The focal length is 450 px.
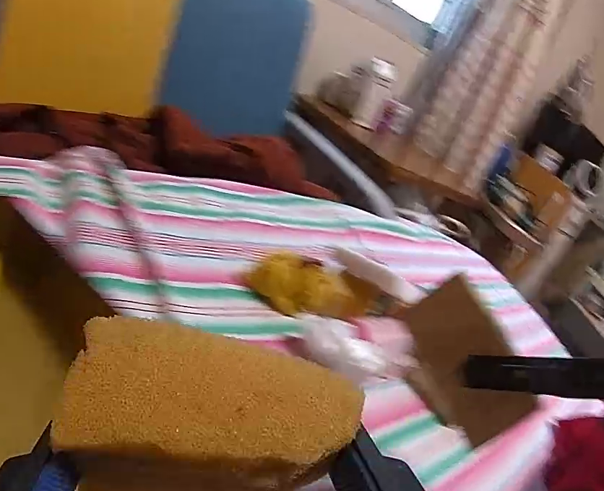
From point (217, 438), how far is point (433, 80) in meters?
1.880

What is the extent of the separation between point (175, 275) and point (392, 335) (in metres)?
0.217

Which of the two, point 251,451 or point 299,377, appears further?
point 299,377

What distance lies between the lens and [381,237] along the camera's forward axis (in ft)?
2.338

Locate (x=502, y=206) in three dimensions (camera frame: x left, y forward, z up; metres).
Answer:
(-0.914, 1.864, 0.191)

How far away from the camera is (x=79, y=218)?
0.380 meters

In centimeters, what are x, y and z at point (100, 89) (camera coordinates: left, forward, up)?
(43.3, 88.3, 36.5)

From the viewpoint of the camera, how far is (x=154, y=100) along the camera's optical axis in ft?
3.162

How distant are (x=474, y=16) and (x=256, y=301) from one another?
1.732 metres

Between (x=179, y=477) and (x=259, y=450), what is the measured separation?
0.021m

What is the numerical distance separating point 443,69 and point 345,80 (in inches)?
19.73

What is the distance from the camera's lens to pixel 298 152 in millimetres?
1225

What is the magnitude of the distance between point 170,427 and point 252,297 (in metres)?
0.330

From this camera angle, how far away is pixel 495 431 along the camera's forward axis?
21.5 centimetres

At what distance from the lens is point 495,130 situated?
1727mm

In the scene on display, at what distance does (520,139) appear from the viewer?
2.405 metres

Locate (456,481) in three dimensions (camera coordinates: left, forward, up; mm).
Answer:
(-146, 336, -197)

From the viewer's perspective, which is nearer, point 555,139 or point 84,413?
point 84,413

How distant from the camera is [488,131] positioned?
5.698 feet

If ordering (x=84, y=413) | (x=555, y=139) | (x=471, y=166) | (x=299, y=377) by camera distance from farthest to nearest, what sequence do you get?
1. (x=555, y=139)
2. (x=471, y=166)
3. (x=299, y=377)
4. (x=84, y=413)

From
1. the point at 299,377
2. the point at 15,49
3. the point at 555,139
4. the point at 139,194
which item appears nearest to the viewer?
the point at 299,377

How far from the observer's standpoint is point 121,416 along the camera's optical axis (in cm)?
8.8

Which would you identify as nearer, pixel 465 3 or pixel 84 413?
pixel 84 413
